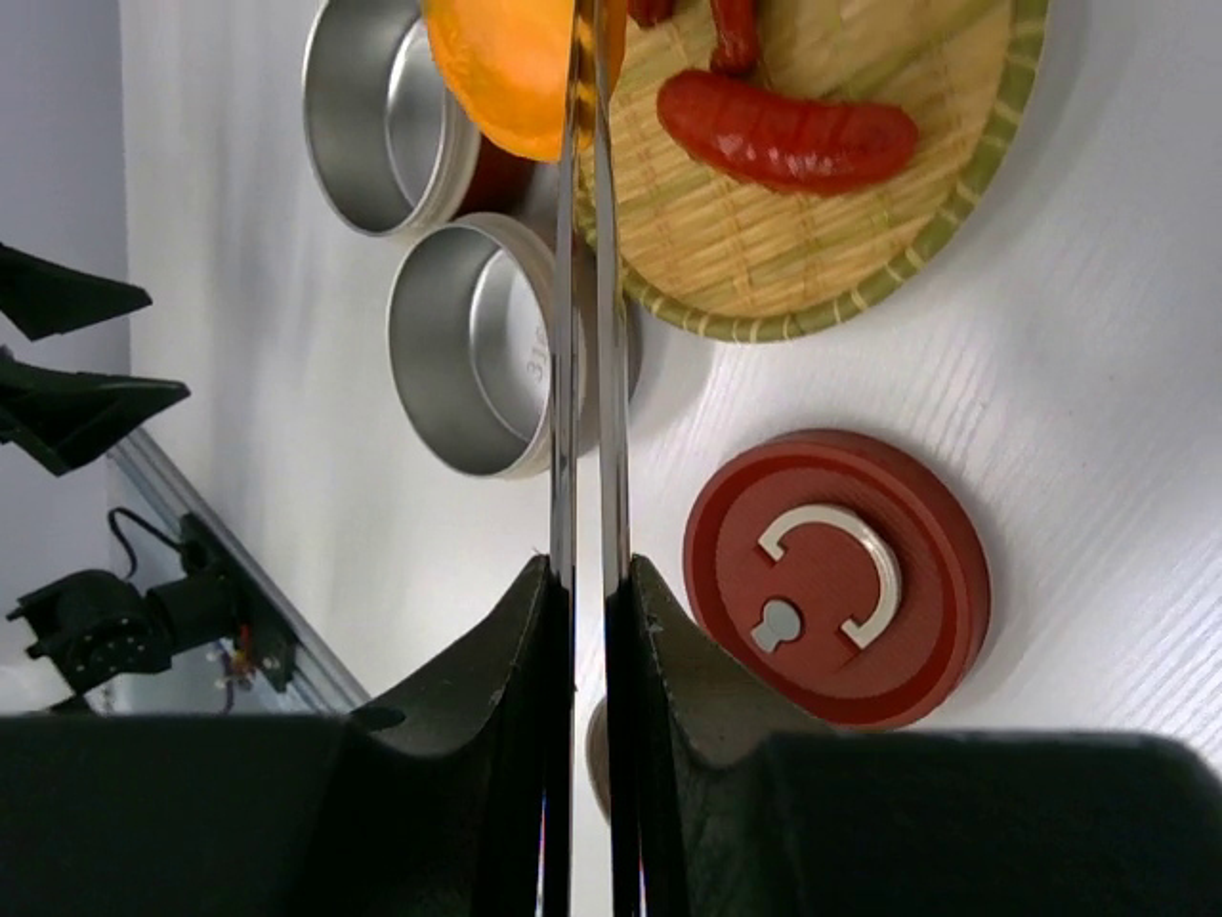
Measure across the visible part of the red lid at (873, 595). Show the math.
Physical size ≈ 11.1 cm
Opposite edges: (715, 476), (969, 667)
Apparent size = √((969 - 715)² + (667 - 476)²) = 318 px
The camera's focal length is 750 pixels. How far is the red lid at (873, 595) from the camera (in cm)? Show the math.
Depth = focal length × physical size / apparent size = 750 × 11.1 / 318 = 26.2 cm
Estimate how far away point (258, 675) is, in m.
0.678
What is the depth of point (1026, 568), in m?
0.246
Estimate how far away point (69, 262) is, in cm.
70.6
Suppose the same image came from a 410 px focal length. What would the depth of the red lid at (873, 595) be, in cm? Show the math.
Depth = focal length × physical size / apparent size = 410 × 11.1 / 318 = 14.3 cm
